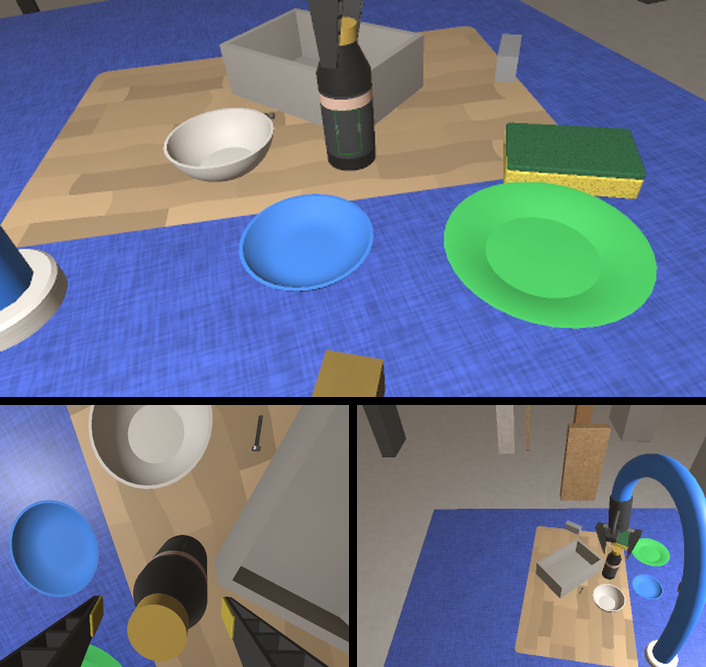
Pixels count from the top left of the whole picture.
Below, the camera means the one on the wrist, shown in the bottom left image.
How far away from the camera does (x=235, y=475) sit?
0.230 metres

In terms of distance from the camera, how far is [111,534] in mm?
257

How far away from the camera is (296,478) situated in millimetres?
221

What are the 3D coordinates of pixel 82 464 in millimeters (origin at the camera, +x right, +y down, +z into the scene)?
(-100, -78, 248)

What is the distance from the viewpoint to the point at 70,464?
250mm

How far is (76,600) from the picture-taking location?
278mm

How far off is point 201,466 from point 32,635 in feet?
0.954

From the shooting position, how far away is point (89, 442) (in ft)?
0.795

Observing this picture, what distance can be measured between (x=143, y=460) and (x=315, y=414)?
0.145m

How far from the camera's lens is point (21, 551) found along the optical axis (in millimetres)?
261

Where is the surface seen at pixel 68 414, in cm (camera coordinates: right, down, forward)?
(-11.2, -12.8, 24.0)

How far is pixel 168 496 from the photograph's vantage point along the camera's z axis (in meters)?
0.242

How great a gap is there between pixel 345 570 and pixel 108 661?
0.259 m
